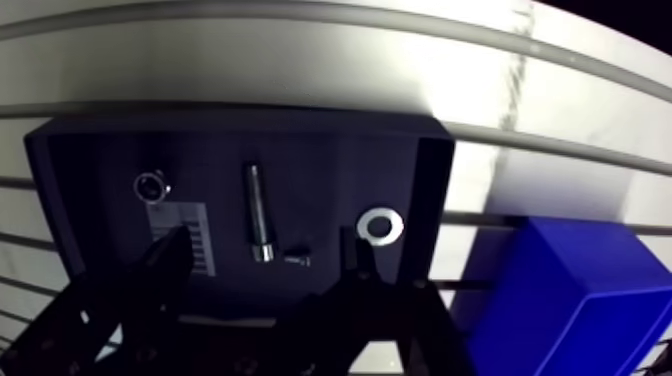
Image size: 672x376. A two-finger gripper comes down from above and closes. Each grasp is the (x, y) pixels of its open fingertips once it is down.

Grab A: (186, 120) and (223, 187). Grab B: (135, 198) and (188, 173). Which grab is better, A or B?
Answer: B

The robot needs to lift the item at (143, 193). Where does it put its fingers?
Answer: [[130, 154], [185, 206]]

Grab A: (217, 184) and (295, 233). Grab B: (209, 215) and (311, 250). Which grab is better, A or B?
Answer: B

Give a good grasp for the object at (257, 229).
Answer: [[213, 213], [303, 205]]

